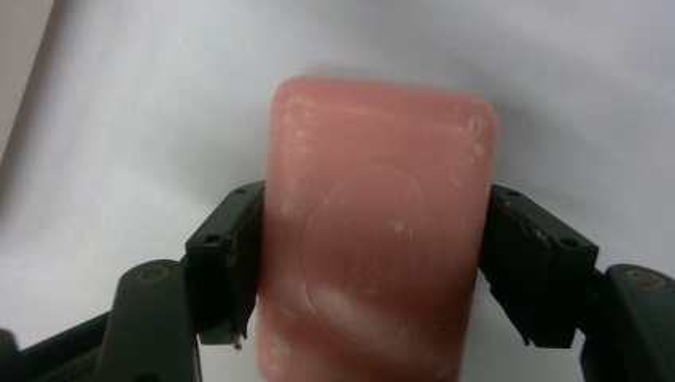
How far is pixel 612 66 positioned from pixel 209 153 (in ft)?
0.397

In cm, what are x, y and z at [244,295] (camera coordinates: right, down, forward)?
(-1.8, 2.1, 6.9)

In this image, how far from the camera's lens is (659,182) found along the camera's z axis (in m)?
0.103

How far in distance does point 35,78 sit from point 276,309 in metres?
0.104

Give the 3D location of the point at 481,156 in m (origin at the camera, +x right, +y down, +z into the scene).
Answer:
(0.027, -0.006, 0.065)

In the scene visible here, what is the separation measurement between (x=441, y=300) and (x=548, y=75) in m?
0.075

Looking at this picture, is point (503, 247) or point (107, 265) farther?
point (107, 265)

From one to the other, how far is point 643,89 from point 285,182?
0.352 ft

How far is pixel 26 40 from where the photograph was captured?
90 millimetres

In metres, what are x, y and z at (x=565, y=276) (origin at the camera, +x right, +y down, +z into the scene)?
(0.042, 0.016, 0.063)

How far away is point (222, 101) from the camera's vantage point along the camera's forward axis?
10.4 centimetres

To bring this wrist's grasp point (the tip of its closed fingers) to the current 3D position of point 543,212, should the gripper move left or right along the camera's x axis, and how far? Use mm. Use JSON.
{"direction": "right", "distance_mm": 36}

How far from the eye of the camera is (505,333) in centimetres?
11.0

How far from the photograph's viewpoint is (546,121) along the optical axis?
101 mm

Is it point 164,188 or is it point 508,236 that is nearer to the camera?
point 508,236

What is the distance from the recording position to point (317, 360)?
0.236 feet

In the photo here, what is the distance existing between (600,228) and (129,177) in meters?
0.146

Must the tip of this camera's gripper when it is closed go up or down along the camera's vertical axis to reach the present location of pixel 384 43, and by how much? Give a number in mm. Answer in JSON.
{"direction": "up", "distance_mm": 49}

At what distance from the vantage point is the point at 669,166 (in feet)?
0.334

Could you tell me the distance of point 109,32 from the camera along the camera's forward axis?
0.336 ft

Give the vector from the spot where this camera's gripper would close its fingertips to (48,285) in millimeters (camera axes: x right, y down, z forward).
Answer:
(-104, 25, 1)

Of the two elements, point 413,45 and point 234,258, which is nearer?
point 234,258

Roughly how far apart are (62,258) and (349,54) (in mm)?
112

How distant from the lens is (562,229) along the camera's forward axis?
0.067m

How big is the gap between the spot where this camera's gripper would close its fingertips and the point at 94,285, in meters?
0.092
